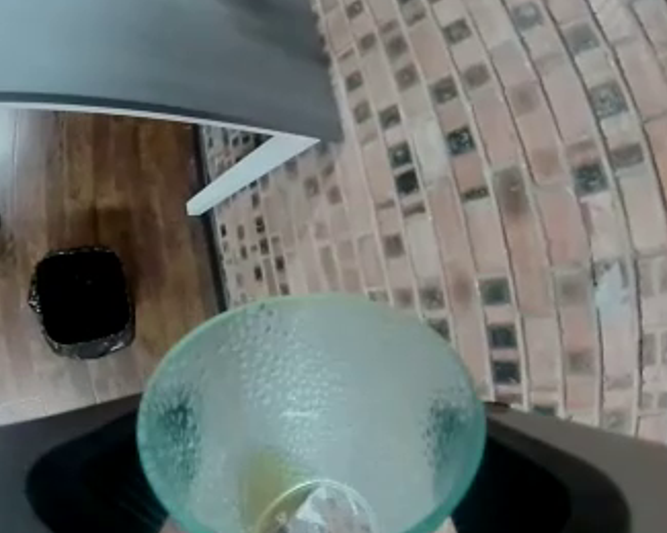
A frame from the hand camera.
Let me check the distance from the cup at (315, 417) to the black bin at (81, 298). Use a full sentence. The distance separating the cup at (315, 417) and the black bin at (81, 298) is roughly 36.7 inches.
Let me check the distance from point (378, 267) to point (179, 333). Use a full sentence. The distance separating point (378, 267) and point (179, 333) is roughly 31.1 inches.
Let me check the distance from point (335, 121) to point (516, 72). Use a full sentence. The distance separating point (335, 121) and point (516, 72) is roughly 14.5 inches.
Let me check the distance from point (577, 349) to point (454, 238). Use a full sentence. The distance separating point (577, 349) and point (454, 238) is roughly 10.6 inches.
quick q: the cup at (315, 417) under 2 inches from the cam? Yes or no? no
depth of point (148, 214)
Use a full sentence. Seen from the camera, point (148, 214) lies at a depth of 39.1 inches.
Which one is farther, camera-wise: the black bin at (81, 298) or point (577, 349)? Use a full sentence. Between the black bin at (81, 298) and point (577, 349), the more distant from the lens is the black bin at (81, 298).
